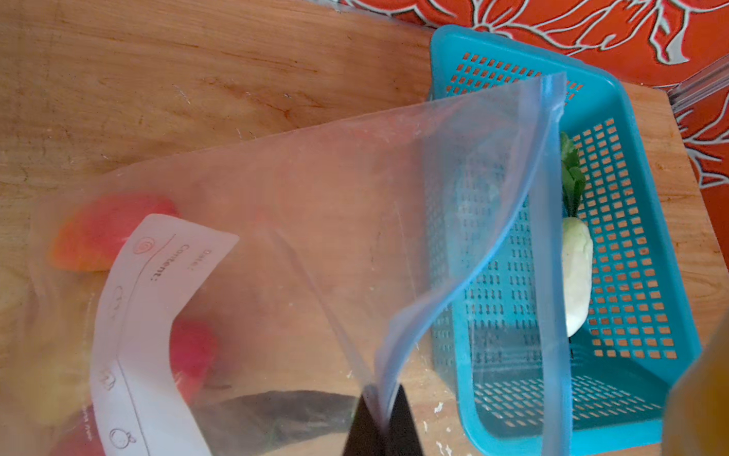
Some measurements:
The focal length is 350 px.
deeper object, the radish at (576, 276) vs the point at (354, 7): The point at (354, 7).
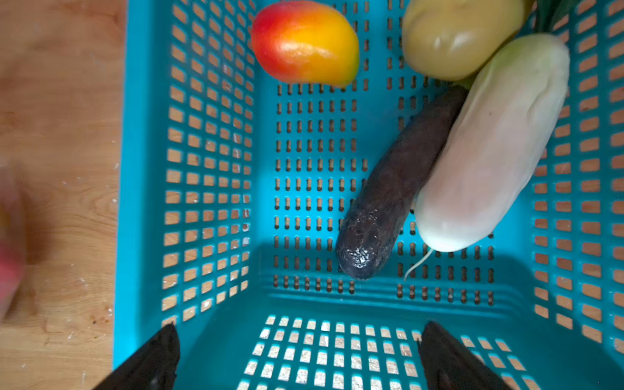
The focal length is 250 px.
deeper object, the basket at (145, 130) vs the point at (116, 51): The point at (116, 51).
